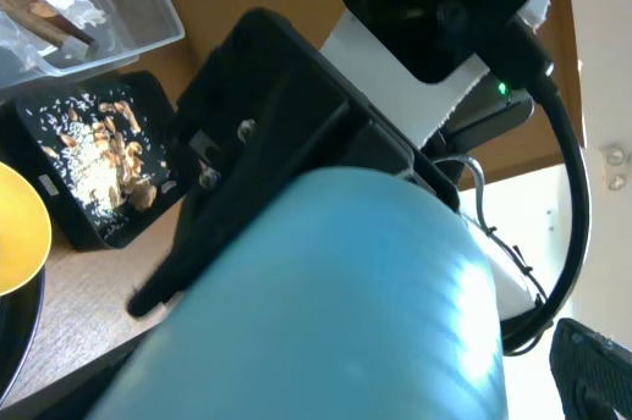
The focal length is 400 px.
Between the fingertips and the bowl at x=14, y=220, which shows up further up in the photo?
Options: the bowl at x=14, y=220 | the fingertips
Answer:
the bowl at x=14, y=220
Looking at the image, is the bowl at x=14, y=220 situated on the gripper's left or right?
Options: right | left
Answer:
left
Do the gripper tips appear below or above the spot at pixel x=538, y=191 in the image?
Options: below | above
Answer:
below
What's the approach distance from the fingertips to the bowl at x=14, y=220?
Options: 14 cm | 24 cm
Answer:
24 cm
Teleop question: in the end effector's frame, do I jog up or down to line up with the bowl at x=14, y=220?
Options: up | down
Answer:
down
